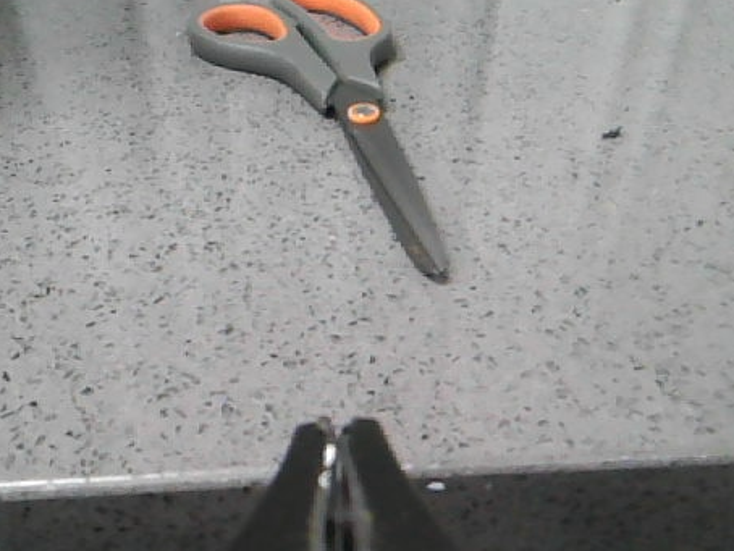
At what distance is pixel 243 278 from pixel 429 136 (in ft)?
0.320

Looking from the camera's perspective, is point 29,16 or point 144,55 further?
point 29,16

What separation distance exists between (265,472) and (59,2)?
28.4 centimetres

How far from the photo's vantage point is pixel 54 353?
0.611ft

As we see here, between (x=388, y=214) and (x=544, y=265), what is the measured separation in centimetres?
4.6

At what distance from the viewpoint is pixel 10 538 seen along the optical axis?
164mm

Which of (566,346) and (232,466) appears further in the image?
(566,346)

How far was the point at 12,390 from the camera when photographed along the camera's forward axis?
0.177 meters

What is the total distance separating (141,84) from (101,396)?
6.27 inches

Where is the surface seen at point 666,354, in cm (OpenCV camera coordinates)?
(7.2, 1.9, 19.4)

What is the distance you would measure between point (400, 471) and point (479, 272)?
12.5 centimetres

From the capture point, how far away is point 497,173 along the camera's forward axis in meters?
0.257

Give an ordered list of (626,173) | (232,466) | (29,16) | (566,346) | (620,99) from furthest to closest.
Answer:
(29,16) > (620,99) > (626,173) > (566,346) > (232,466)

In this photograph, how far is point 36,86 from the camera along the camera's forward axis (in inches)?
11.53

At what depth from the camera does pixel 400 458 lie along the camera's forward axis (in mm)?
166

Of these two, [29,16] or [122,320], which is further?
[29,16]

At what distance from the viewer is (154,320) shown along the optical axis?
19.6 centimetres

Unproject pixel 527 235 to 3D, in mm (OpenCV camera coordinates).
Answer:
(46, -12, 230)

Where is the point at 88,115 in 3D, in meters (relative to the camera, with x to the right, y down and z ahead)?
(-0.099, -0.057, 0.278)

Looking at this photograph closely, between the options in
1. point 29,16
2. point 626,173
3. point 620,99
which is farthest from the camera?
point 29,16

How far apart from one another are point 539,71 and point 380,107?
0.075 metres

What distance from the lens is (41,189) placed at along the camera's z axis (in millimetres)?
240

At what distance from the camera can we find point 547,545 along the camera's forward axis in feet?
0.578
